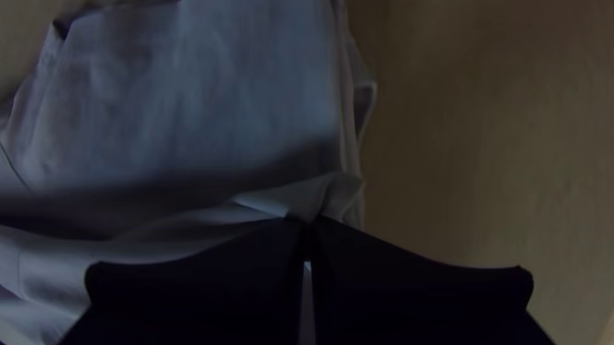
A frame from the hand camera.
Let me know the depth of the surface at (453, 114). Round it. Around 15 centimeters.
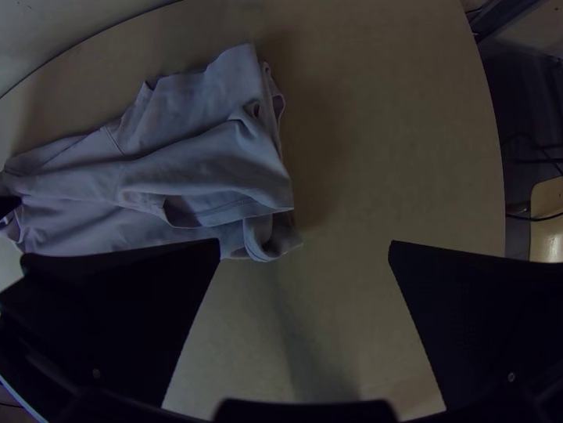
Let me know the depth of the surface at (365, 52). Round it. Around 26 centimeters.
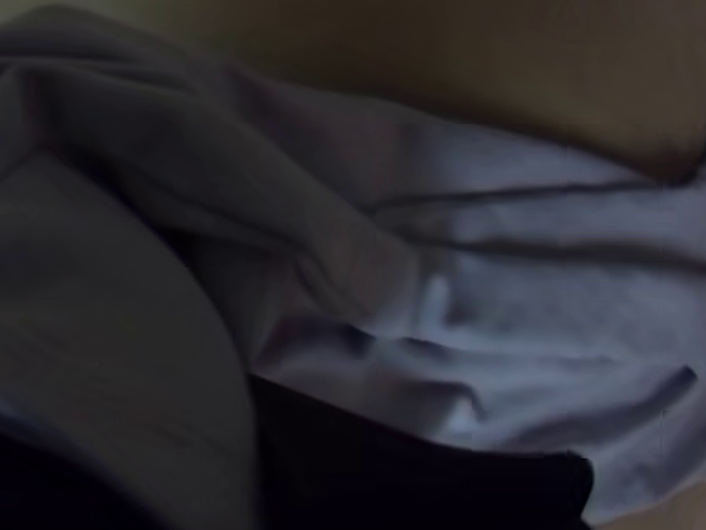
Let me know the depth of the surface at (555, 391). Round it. Around 20 centimeters.
